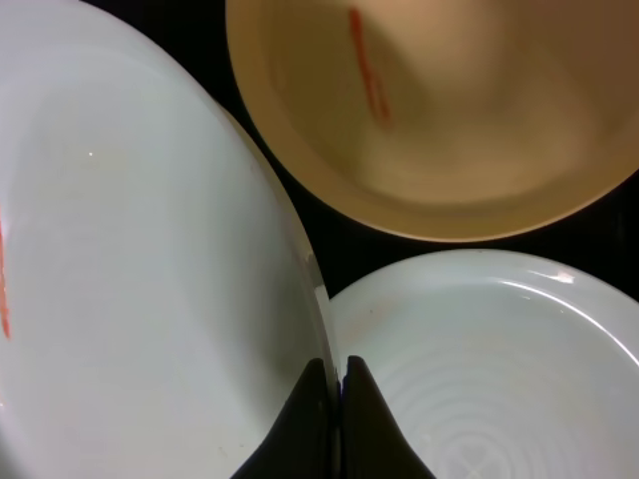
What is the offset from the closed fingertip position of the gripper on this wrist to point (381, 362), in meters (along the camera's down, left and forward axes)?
(0.021, -0.026, 0.099)

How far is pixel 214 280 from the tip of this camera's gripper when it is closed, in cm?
5.2

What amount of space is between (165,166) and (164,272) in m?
0.033

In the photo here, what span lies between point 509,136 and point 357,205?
2.80 inches

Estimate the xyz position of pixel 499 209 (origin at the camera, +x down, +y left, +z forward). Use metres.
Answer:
(-0.013, -0.076, 0.180)

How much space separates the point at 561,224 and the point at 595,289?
0.034 m

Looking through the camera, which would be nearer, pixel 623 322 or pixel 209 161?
pixel 209 161

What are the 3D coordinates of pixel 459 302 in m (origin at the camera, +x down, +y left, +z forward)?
(0.028, -0.061, 0.187)

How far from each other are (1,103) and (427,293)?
0.167 metres

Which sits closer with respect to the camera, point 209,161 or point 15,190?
point 209,161

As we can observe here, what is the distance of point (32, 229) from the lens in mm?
145

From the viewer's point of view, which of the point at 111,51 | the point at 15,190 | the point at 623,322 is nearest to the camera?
the point at 111,51

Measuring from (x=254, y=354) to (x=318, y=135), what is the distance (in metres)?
0.105

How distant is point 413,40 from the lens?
18.5 centimetres

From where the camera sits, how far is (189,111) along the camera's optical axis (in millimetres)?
114

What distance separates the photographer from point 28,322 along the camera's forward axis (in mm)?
154

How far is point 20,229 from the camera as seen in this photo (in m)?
0.146

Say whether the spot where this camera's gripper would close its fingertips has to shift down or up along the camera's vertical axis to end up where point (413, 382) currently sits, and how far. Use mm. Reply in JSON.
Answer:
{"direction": "down", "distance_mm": 30}

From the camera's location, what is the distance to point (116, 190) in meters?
0.133

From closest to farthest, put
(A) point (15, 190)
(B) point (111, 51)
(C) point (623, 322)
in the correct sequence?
(B) point (111, 51) → (A) point (15, 190) → (C) point (623, 322)

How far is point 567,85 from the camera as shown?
6.83 inches

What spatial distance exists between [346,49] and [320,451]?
6.74 inches

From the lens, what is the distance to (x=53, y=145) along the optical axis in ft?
0.439

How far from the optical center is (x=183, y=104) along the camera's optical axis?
11.4cm

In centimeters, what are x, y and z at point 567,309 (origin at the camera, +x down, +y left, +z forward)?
(2.9, -10.3, 17.6)

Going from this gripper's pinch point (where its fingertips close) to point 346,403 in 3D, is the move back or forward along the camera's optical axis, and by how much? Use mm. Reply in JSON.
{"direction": "back", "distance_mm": 22}

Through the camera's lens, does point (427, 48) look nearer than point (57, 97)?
No
